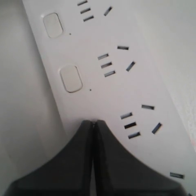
Input: Forward distance along the gripper's axis, fingertips to the switches at pixel <71, 78> in centimeters?
Output: around 3.1 cm
Input: In the robot's wrist image, does the tool tip move up or down to aim at the switches at pixel <71, 78>?
Output: up
Input: To grab the switches at pixel <71, 78>, do I steer left or right?
Output: left
